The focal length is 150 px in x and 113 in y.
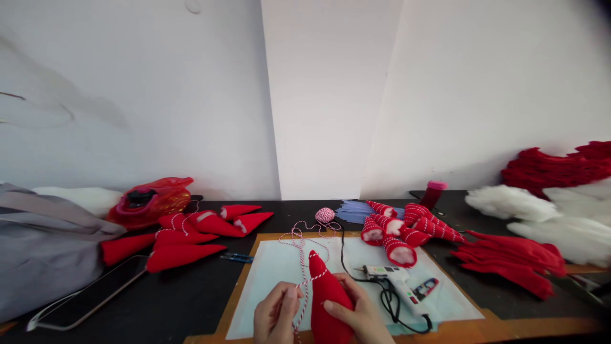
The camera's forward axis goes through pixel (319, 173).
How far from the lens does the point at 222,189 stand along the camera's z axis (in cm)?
82.2

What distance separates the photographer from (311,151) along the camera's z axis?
32.50 inches

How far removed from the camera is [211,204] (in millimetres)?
1102

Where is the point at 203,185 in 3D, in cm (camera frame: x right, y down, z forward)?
(-64.1, 8.9, 82.9)

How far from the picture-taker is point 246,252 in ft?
1.544

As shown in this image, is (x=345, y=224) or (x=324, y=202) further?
(x=324, y=202)

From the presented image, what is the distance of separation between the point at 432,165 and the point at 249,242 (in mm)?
1096

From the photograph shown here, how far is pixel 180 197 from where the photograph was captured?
674 mm

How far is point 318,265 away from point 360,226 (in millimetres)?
382

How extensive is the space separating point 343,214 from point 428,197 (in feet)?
1.522

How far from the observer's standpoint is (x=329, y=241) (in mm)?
523

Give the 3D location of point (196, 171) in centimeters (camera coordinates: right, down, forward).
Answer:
(-66.4, -1.5, 80.7)

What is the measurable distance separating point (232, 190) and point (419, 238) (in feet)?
2.912

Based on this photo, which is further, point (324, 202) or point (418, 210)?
point (324, 202)

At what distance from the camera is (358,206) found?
0.754m

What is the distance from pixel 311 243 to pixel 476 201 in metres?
0.848

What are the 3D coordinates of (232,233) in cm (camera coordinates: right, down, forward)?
(-30.8, 27.7, 52.8)

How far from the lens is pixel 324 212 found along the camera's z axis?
0.611m

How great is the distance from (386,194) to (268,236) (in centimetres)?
77.1

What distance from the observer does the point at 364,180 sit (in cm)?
91.9
